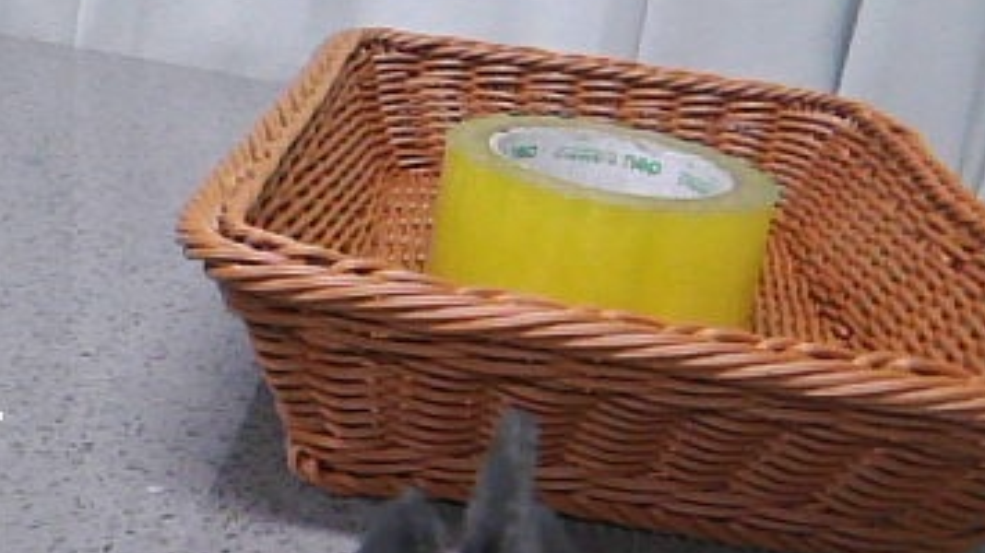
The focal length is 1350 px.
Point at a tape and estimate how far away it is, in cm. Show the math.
Pixel: (590, 214)
Edges: (441, 187), (762, 244)
Size in the image = √((762 - 441)² + (244 - 187)²) = 326 px
Physical size ≈ 10.3 cm
Distance from the camera = focal length × physical size / size in the image = 1350 × 10.3 / 326 = 42.7 cm
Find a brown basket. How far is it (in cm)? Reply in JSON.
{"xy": [928, 380], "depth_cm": 29.3}
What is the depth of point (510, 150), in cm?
46.7
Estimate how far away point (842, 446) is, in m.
0.311
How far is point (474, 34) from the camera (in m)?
0.772
